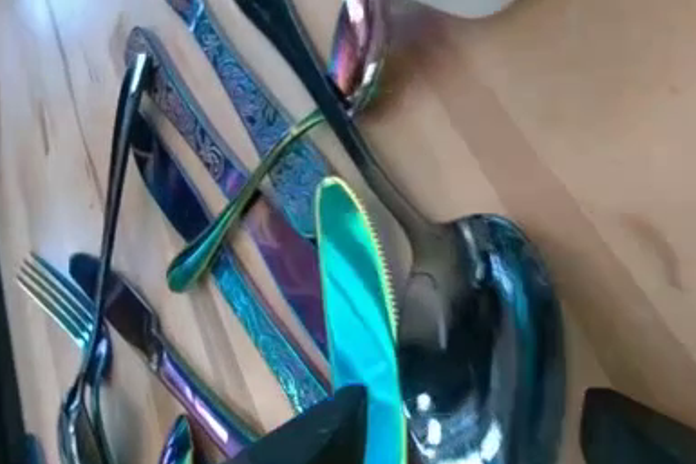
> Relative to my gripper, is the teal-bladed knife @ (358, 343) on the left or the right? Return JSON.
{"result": "left"}
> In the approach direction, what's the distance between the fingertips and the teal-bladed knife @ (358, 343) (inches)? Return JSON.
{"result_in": 1.0}
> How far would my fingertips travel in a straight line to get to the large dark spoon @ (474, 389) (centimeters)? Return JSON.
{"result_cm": 1.3}
